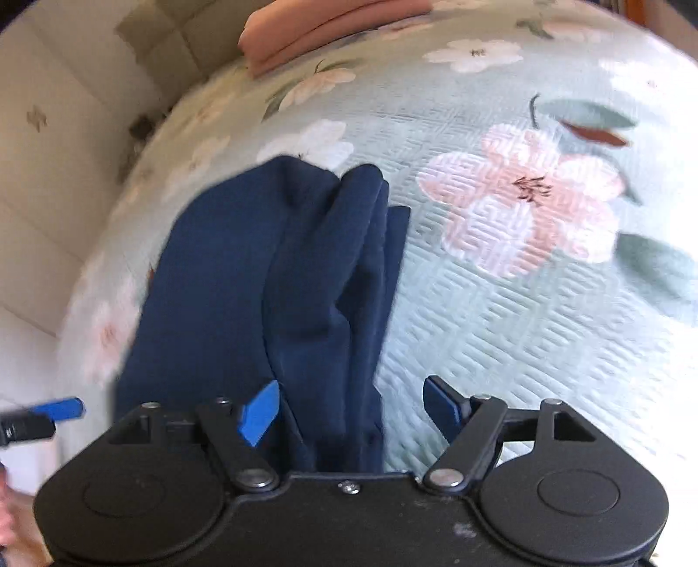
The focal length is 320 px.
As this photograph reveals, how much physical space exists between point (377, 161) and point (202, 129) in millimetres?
637

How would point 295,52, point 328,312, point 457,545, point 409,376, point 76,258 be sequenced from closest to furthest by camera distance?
point 457,545 < point 328,312 < point 409,376 < point 295,52 < point 76,258

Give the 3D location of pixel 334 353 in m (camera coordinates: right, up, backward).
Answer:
(-0.010, -0.024, -0.162)

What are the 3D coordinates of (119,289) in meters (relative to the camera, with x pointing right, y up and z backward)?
(-0.411, 0.028, -0.461)

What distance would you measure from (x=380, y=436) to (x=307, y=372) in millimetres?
72

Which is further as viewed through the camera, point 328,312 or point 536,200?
point 536,200

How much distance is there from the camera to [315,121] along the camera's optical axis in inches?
17.75

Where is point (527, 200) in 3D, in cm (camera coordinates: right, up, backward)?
(15.1, 9.1, -24.3)

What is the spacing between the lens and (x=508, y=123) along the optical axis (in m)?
0.300

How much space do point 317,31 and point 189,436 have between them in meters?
1.027

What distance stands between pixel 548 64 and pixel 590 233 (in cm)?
37.1

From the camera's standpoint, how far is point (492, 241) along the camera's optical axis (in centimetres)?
23.8

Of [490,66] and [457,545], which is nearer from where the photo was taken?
[457,545]

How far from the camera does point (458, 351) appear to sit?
20.9cm

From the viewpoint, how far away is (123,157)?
1.438m

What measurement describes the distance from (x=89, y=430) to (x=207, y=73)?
5.021 feet

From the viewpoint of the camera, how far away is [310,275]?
17.0 centimetres

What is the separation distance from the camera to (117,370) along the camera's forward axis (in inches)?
14.10

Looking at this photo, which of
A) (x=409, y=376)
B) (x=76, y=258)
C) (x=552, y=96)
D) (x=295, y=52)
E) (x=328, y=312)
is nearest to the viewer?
(x=328, y=312)

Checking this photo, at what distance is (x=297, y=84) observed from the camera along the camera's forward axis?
59.2 cm

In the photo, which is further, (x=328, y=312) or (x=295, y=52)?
(x=295, y=52)

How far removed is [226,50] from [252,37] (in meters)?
0.566

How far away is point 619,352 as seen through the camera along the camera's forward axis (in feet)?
0.533
